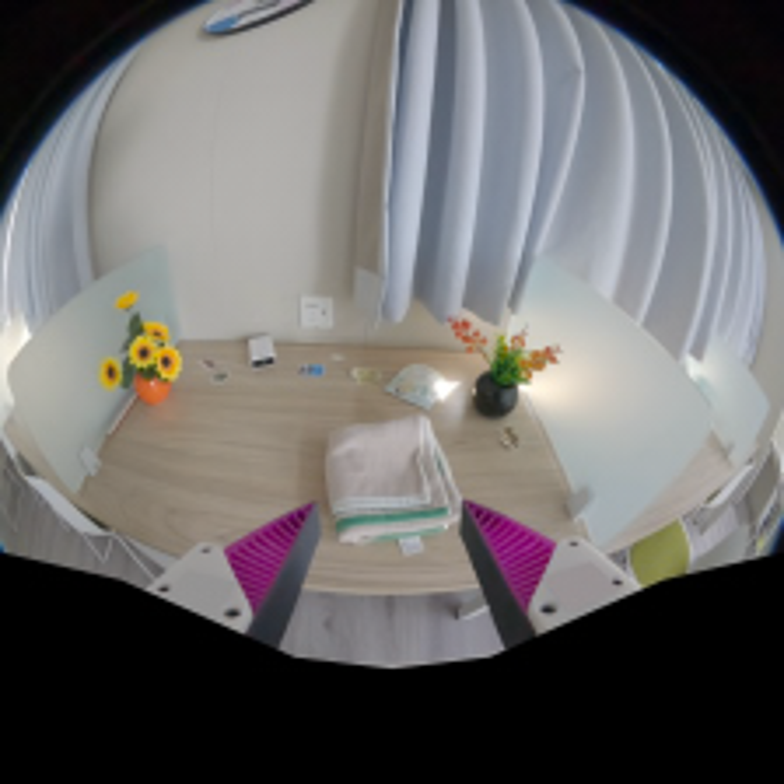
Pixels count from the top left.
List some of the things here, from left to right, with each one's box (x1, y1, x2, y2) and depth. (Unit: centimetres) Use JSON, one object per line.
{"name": "yellow sunflower", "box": [130, 336, 158, 368], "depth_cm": 44.6}
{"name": "orange flower pot", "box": [133, 374, 172, 406], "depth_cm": 52.8}
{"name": "yellow sunflower", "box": [144, 322, 168, 343], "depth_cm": 50.1}
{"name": "yellow sunflower", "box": [158, 346, 182, 382], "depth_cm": 50.2}
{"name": "small white box", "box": [248, 332, 276, 368], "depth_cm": 72.3}
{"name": "white wall socket", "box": [301, 298, 332, 329], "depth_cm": 76.1}
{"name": "folded white towel", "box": [326, 413, 462, 542], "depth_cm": 44.6}
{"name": "black flower vase", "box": [472, 371, 518, 416], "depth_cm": 61.3}
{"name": "frosted glass divider", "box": [522, 262, 710, 550], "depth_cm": 38.1}

